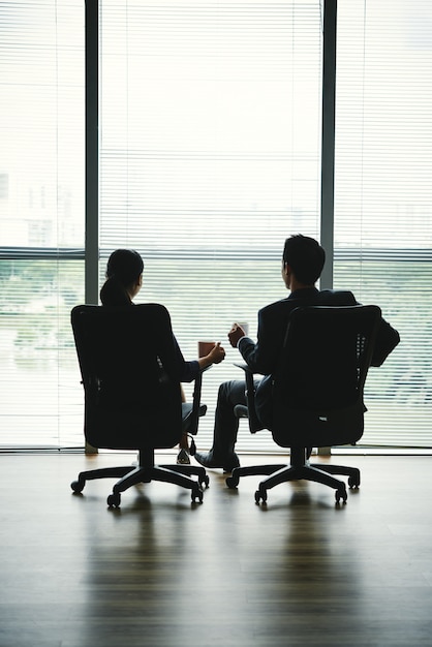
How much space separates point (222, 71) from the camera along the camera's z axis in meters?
4.60

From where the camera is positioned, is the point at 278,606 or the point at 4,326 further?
the point at 4,326

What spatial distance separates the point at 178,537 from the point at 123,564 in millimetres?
362

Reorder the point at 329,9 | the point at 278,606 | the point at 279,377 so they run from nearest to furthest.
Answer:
1. the point at 278,606
2. the point at 279,377
3. the point at 329,9

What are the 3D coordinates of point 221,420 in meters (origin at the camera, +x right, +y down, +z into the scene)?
(0.03, 0.54, 4.11)

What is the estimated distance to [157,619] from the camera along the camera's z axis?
2.34 meters

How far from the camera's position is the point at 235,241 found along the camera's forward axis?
4672mm

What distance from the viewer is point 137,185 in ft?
15.2

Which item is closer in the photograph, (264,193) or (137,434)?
(137,434)

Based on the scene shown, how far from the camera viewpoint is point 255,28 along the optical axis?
4590mm

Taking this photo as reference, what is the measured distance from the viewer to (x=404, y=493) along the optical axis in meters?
3.84

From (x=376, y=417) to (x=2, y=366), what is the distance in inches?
94.4

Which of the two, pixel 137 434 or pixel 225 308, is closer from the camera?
pixel 137 434

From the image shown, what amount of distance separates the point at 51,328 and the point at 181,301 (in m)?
0.84

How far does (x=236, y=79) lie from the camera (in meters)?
4.61

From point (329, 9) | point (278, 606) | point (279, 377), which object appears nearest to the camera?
point (278, 606)

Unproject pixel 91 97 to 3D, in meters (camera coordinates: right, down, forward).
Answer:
(-0.77, -1.39, 4.54)

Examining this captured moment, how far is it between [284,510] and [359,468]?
92 cm

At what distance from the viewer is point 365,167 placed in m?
4.62

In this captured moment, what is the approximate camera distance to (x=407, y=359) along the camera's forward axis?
4.69 metres

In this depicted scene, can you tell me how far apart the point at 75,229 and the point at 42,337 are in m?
0.71

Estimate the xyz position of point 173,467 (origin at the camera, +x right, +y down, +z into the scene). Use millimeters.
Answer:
(-223, 748, 3822)

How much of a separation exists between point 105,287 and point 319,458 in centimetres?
185
